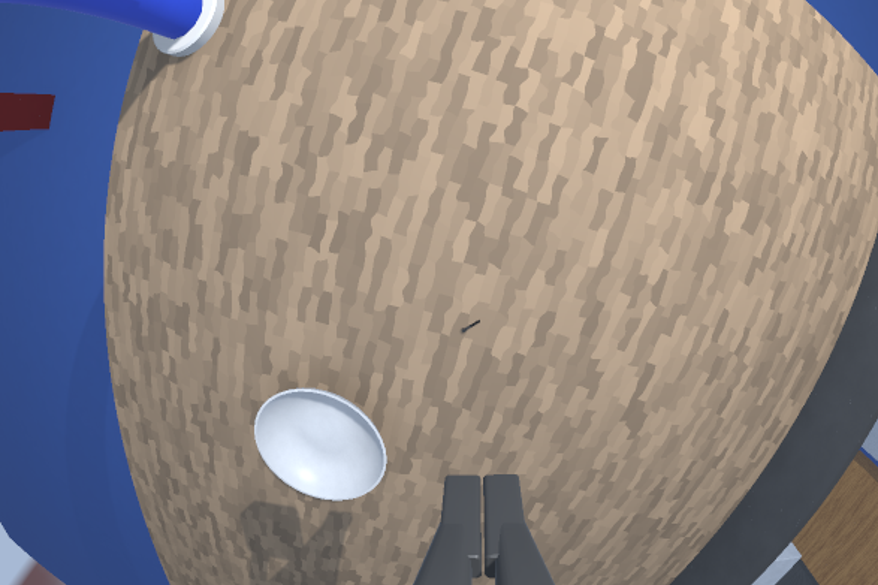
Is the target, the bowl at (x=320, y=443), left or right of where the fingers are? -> Pretty sure it's left.
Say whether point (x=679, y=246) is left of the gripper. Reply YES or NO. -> NO
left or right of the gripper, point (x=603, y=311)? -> Right!
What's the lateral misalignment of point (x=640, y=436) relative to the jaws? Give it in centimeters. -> 20.4cm right.
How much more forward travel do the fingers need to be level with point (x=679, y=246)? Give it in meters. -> It's 0.306m.
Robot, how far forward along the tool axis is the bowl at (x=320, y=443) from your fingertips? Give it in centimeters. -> 29.0cm in the pointing direction.
